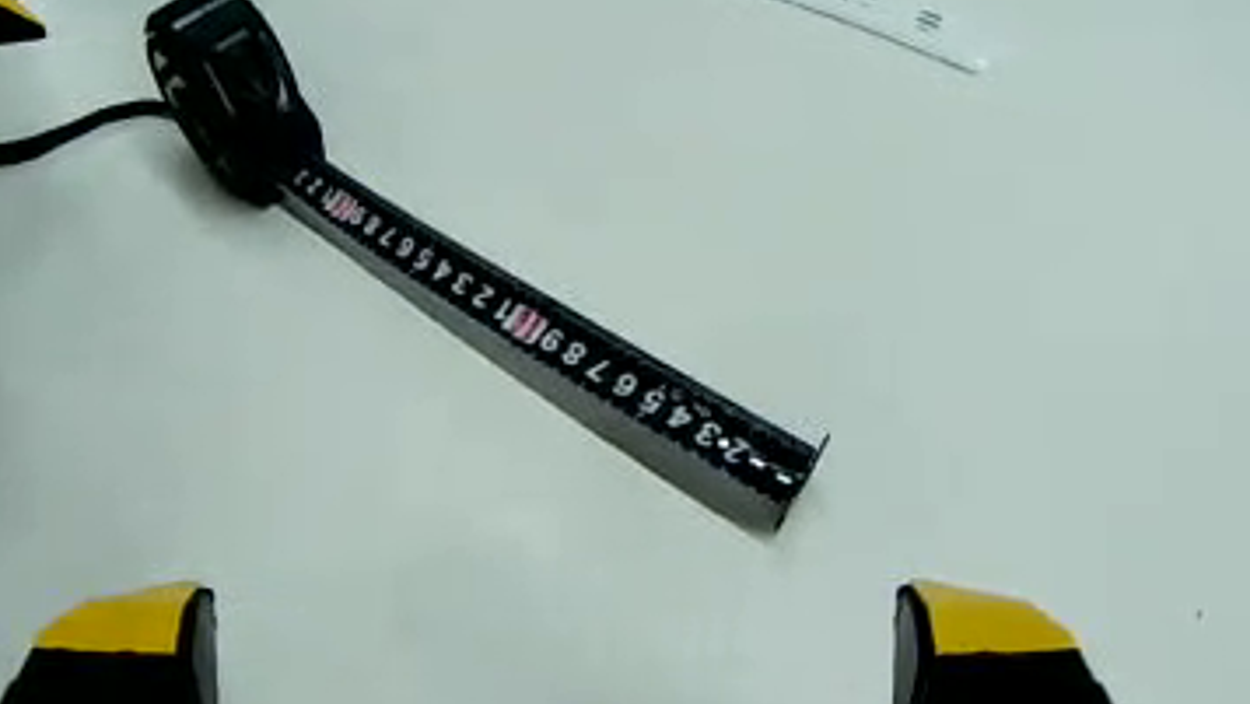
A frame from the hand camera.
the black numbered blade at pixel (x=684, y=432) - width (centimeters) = 2.6
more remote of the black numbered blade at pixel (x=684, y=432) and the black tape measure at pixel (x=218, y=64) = black tape measure
